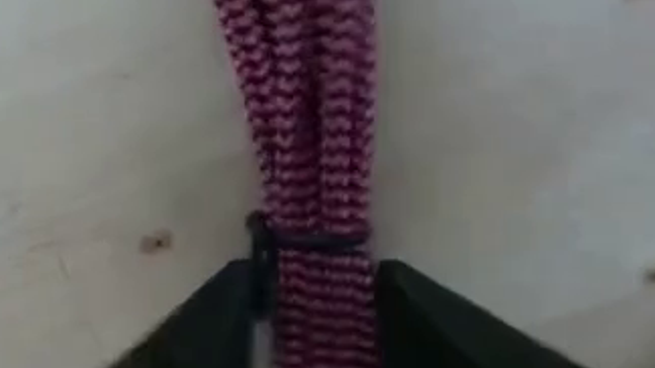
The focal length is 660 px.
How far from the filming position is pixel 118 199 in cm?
9.7

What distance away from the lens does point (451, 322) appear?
0.084 metres

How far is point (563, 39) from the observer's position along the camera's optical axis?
0.098 metres

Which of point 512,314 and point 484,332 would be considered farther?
point 512,314

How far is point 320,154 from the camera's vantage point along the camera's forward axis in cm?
9.3

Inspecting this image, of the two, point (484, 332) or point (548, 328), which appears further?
point (548, 328)

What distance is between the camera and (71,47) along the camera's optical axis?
90 mm

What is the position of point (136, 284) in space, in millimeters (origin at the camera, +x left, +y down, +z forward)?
(30, 16, 100)

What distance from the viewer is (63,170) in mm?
95

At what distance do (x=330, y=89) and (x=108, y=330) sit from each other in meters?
0.052

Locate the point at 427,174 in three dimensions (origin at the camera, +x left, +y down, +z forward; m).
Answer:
(-0.015, -0.001, 0.101)

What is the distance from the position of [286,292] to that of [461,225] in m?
0.029

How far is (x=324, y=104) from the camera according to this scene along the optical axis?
3.54 inches

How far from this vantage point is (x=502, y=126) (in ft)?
0.329

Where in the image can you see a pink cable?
[286, 39]
